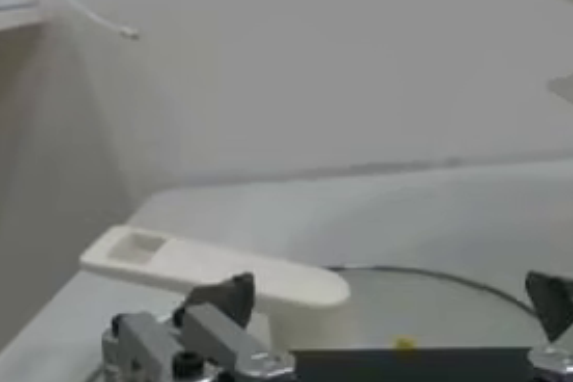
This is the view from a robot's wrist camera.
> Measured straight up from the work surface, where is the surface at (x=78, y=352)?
0.0 cm
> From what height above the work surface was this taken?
23.2 cm
